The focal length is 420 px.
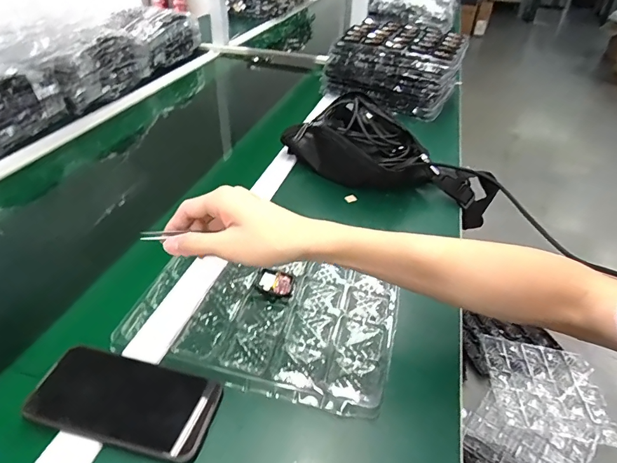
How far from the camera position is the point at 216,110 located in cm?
148.9

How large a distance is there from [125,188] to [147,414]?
2.712 feet

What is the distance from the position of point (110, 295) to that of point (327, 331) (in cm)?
33.4

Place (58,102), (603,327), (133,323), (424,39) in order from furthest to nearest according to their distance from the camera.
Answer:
(424,39), (58,102), (133,323), (603,327)

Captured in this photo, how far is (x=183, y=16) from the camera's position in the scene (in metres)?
1.235

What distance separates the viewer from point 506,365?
1.232m

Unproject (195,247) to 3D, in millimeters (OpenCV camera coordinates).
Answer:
(-106, 15, 391)

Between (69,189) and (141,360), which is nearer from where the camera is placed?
(141,360)

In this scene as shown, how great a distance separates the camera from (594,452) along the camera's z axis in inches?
41.34

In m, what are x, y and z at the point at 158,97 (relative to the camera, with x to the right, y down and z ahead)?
(-0.424, -0.378, 1.178)

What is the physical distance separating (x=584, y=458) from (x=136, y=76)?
1484 millimetres

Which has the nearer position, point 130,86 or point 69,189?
point 69,189

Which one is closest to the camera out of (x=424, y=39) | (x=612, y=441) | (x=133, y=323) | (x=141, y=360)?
(x=141, y=360)

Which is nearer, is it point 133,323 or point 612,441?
point 133,323

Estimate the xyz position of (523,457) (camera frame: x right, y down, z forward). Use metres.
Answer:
(0.538, 0.564, 1.039)

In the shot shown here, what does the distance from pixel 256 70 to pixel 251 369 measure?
3.918 feet

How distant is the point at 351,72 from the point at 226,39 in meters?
0.614

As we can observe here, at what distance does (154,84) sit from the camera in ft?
3.750

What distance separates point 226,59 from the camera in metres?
1.387

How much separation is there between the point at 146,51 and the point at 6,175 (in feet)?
1.639

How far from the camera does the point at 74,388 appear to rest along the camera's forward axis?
0.374 metres

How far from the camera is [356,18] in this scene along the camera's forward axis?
1.287 m

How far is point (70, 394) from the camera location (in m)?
0.369
